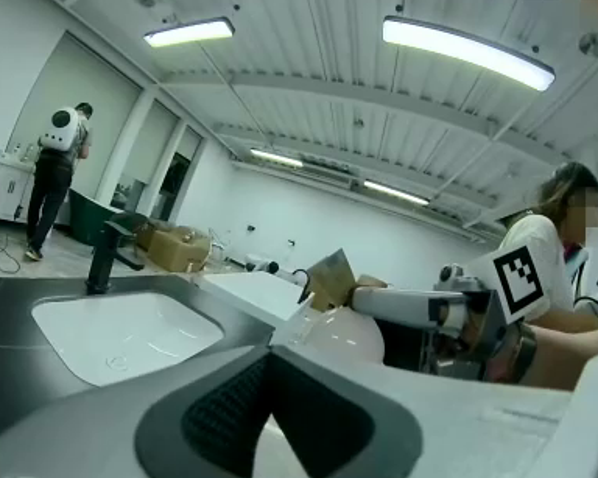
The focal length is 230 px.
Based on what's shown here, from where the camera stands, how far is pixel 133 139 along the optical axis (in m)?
3.026

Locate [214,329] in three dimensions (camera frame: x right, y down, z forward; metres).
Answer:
(-0.238, 0.264, 0.625)

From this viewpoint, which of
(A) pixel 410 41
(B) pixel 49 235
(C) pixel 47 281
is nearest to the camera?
(C) pixel 47 281

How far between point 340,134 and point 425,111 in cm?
158.4

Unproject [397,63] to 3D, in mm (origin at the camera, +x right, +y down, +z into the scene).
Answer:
(936, -1557, 1767)

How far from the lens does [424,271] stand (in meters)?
4.680

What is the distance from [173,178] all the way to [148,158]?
2.515ft

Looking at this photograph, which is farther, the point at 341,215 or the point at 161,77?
the point at 341,215

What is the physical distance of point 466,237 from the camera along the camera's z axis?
14.961ft

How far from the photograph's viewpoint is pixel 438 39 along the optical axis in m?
1.130

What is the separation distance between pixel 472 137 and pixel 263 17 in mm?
2539

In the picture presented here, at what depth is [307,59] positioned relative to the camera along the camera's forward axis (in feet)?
6.894

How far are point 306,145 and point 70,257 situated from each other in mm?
3916

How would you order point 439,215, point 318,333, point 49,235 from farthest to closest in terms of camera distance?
point 439,215
point 49,235
point 318,333

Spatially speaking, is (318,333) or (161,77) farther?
(161,77)

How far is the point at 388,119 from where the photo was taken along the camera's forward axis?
2.655 m

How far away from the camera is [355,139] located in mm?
3471

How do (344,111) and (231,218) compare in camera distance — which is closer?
(344,111)

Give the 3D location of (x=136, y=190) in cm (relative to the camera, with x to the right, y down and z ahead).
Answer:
(-296.9, -88.8, 364.0)

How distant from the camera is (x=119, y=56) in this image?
2224 mm

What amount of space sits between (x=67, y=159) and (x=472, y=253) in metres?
6.731

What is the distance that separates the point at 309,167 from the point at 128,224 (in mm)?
3400

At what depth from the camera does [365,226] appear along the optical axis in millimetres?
4865
